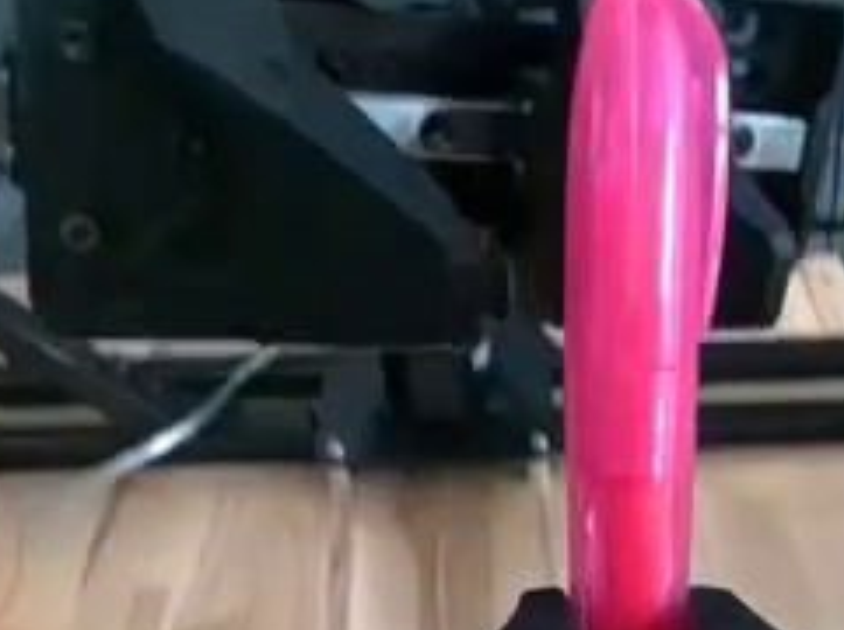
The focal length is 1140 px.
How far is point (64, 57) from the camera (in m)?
0.143
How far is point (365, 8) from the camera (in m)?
0.176
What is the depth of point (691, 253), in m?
0.094
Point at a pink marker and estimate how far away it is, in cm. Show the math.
Pixel: (653, 113)
Opposite edges: (569, 432), (695, 439)
Size in pixels = √((695 − 569)² + (439 − 432)²) = 126 px
Physical size ≈ 1.1 cm
Distance = focal length × physical size / size in pixels = 1140 × 1.1 / 126 = 10.0 cm
